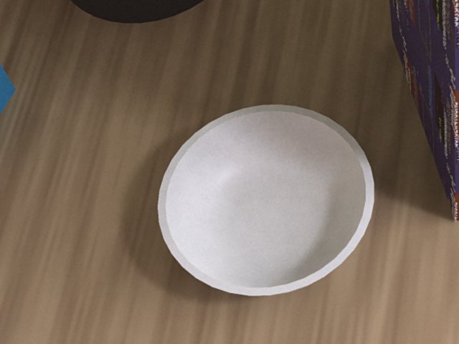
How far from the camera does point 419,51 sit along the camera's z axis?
1.275 feet

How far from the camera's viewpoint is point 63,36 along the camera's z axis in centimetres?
48.8

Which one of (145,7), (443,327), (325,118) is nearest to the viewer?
(443,327)

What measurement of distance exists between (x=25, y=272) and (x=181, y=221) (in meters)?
0.07

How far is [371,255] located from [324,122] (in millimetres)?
53

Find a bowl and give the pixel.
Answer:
(266,200)

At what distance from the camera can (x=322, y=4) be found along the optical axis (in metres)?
0.47

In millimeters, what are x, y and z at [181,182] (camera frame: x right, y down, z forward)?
(-18, 4, 418)

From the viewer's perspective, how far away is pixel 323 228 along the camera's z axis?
413 millimetres

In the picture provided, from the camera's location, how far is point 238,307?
16.01 inches

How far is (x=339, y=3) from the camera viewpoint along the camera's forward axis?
0.47m

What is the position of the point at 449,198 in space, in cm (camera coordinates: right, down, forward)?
(8.1, 1.0, 40.8)

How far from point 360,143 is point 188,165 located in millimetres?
69

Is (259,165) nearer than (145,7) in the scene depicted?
Yes

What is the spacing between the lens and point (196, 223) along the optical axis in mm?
418

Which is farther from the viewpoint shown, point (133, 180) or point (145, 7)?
point (145, 7)

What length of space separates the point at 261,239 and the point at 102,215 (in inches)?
2.64

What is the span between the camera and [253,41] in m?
0.47
